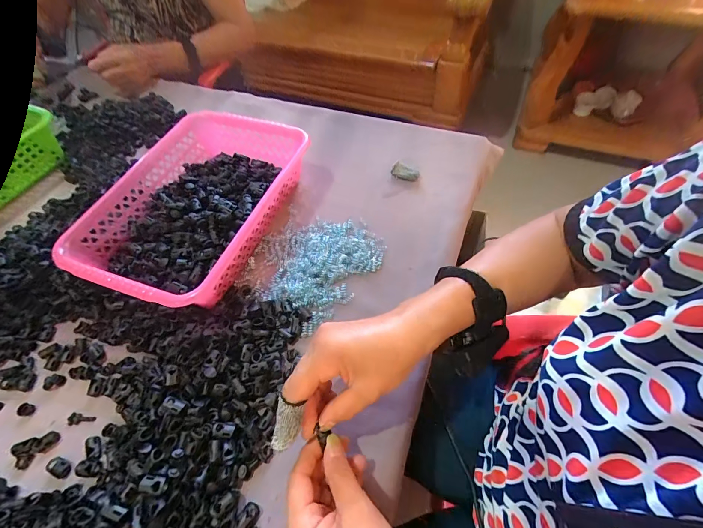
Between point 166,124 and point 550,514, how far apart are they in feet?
2.601

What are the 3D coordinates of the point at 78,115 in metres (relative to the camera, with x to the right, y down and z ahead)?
(-0.563, -0.306, 0.677)

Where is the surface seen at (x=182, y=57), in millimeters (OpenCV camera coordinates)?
(-399, -487, 774)

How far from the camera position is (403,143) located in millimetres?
578

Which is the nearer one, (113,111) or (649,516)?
(649,516)

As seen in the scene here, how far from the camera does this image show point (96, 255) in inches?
16.81

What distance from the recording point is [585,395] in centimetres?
21.7

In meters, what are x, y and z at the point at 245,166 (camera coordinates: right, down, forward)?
(-0.164, -0.151, 0.510)

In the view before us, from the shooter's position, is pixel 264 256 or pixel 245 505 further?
pixel 264 256

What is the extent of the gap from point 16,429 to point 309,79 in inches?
58.32

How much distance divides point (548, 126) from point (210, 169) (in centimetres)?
130.2

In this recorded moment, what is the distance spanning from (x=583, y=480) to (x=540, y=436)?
1.85 inches

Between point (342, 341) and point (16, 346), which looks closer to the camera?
point (342, 341)

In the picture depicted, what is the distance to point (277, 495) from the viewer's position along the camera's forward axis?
301 mm

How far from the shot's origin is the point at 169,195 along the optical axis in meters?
0.469

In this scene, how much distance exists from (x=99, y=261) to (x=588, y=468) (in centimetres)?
54.4

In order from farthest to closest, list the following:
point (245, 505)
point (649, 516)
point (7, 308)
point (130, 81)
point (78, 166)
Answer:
point (130, 81) > point (78, 166) > point (7, 308) > point (245, 505) > point (649, 516)

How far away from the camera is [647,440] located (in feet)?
0.603

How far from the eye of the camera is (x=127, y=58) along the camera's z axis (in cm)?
72.6

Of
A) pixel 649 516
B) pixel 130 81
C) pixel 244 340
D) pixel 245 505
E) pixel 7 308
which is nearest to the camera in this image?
pixel 649 516

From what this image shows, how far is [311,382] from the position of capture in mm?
247

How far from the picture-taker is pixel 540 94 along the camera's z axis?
102.6cm

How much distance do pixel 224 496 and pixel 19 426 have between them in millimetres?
252
